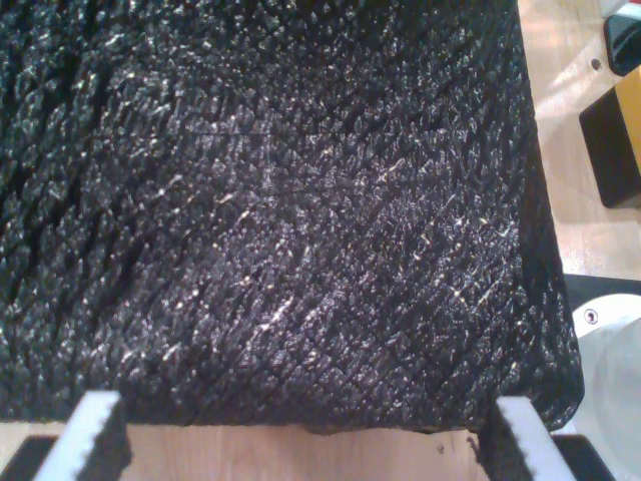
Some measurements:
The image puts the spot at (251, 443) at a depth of 289mm.
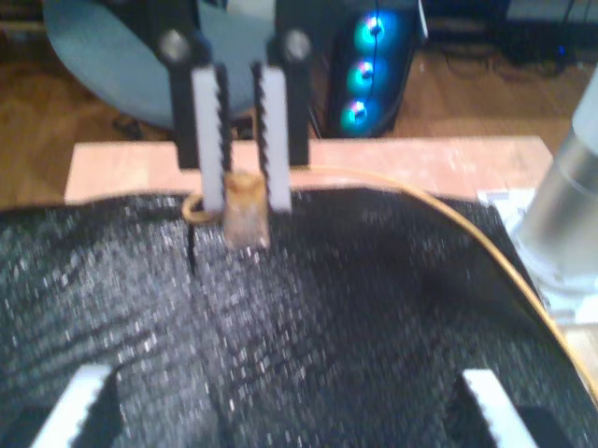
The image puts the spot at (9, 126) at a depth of 2011mm.
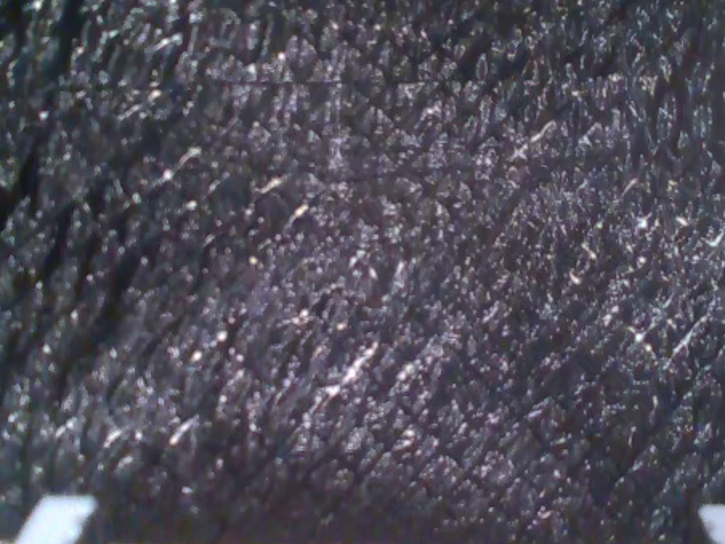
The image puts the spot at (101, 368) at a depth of 204mm.
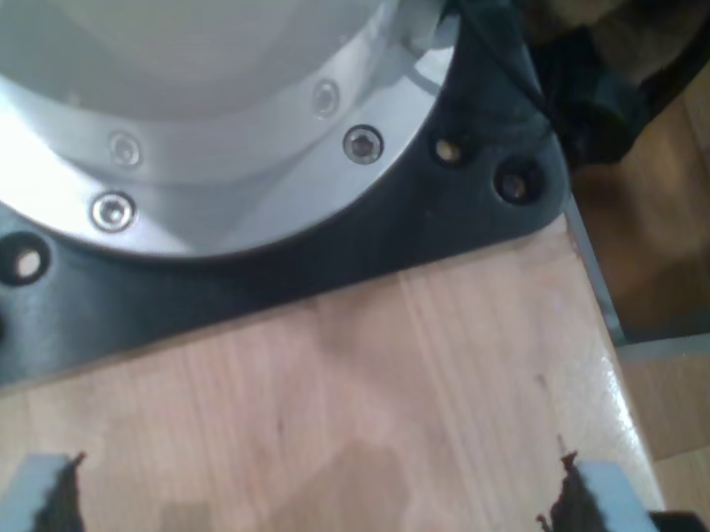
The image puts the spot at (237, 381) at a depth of 181mm.
